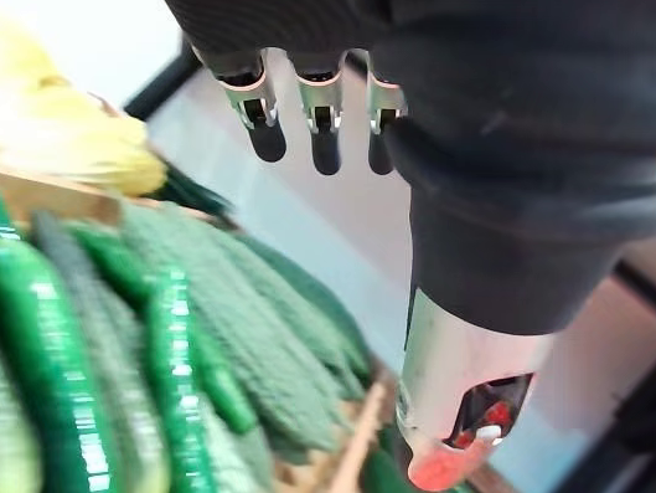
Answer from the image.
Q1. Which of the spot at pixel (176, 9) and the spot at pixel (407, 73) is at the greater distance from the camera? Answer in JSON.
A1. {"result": "spot at pixel (176, 9)"}

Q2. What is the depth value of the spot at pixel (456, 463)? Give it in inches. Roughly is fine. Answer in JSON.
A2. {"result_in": 4}

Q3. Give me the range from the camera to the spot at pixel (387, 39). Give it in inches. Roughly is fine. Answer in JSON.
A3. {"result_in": 2}

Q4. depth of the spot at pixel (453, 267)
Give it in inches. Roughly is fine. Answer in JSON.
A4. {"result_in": 3}

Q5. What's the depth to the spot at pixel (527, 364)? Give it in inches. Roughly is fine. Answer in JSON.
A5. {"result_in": 3}

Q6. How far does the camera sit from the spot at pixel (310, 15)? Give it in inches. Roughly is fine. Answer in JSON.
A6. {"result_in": 3}

